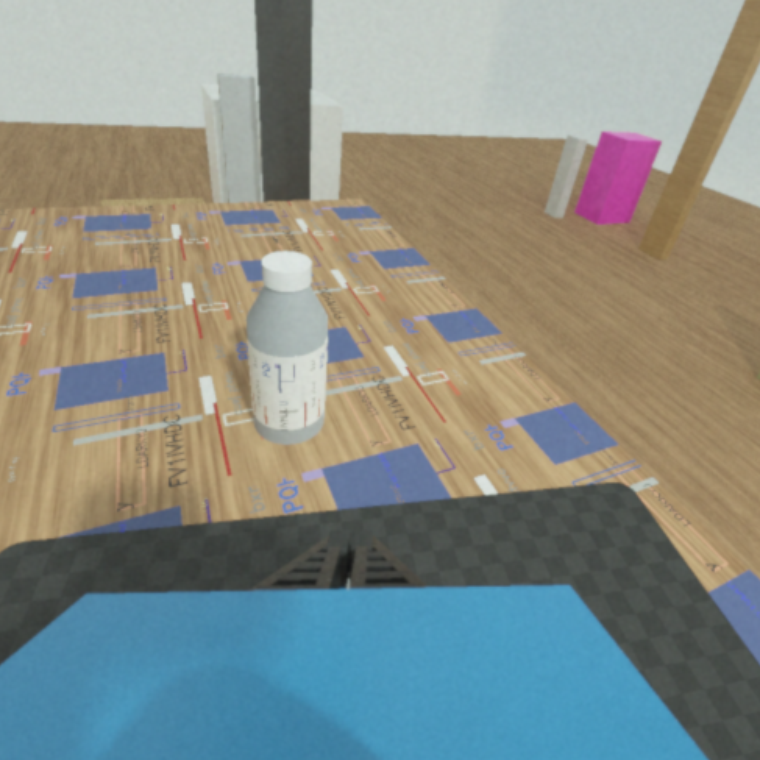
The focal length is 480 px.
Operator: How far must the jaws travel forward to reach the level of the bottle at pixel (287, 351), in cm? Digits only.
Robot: 14.7
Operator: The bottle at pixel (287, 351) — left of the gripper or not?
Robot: Yes.
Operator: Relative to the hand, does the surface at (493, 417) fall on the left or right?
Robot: right
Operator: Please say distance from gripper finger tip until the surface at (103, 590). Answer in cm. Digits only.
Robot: 17.9
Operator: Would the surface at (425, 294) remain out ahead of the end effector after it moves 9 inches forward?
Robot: Yes.
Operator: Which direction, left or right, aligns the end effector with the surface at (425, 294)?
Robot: right
